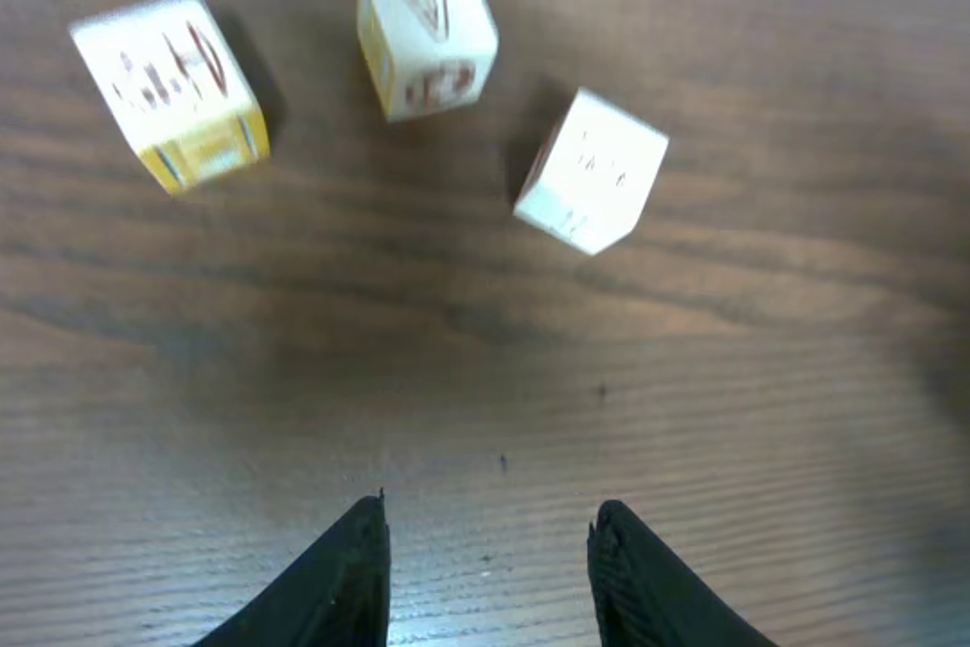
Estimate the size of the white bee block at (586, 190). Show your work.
Real size ≈ 4.0 cm
Opposite edges: (562, 238), (627, 114)
Size in pixels = √((627 − 562)² + (238 − 114)²) = 140 px
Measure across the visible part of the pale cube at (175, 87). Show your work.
Real size ≈ 3.0 cm
Opposite edges: (117, 118), (233, 57)
Size in pixels = √((233 − 117)² + (118 − 57)²) = 131 px
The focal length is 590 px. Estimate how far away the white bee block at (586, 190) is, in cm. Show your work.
Depth = focal length × real size / size in pixels = 590 × 4.0 / 140 = 16.9 cm
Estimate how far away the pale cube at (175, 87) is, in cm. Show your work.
Depth = focal length × real size / size in pixels = 590 × 3.0 / 131 = 13.5 cm
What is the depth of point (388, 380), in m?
0.168
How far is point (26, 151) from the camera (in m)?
0.153
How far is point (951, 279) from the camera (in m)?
0.225
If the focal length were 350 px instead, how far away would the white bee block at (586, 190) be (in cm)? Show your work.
Depth = focal length × real size / size in pixels = 350 × 4.0 / 140 = 10.0 cm
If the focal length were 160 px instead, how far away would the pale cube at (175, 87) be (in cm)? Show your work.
Depth = focal length × real size / size in pixels = 160 × 3.0 / 131 = 3.7 cm
